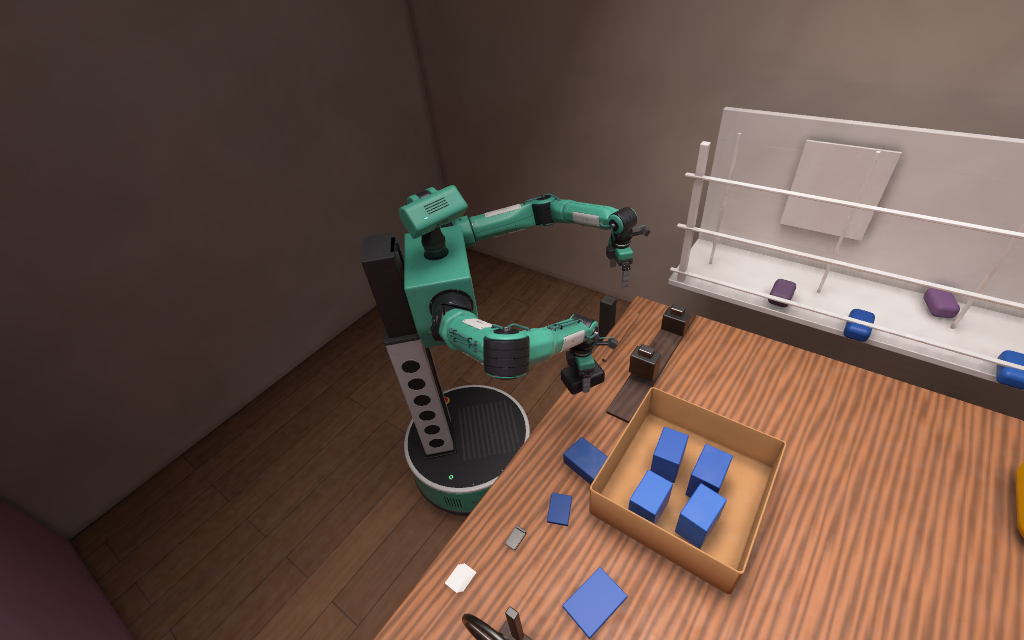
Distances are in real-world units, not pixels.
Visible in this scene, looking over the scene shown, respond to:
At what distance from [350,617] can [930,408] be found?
7.253ft

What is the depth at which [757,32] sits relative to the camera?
1902 mm

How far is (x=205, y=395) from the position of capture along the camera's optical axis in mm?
2565

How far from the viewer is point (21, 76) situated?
1644 mm

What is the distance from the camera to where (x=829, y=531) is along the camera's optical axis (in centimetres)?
128.0

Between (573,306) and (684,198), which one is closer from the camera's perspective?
(684,198)

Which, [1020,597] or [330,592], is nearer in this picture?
[1020,597]

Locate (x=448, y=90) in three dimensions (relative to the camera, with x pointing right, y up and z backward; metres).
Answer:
(-0.399, 1.442, -2.989)

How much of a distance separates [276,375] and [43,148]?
152.6cm

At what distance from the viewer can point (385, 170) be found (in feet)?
10.017

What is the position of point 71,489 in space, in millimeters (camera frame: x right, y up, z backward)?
(-2027, -780, -2188)

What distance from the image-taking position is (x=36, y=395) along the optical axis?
196.9 cm

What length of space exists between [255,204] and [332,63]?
858 mm

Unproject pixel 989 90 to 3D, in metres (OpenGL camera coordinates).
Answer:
(1.630, 0.783, -1.623)

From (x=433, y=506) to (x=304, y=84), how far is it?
2.207 m

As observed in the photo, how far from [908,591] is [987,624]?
150mm

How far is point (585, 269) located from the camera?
3210mm

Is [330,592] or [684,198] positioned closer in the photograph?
[330,592]

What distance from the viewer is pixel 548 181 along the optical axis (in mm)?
2953

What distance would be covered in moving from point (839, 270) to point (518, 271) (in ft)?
6.610

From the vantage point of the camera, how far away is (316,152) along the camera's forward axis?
2626mm

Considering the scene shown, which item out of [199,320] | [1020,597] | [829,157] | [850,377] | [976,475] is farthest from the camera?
[199,320]

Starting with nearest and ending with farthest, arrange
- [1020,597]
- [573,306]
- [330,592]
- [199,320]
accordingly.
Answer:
[1020,597]
[330,592]
[199,320]
[573,306]
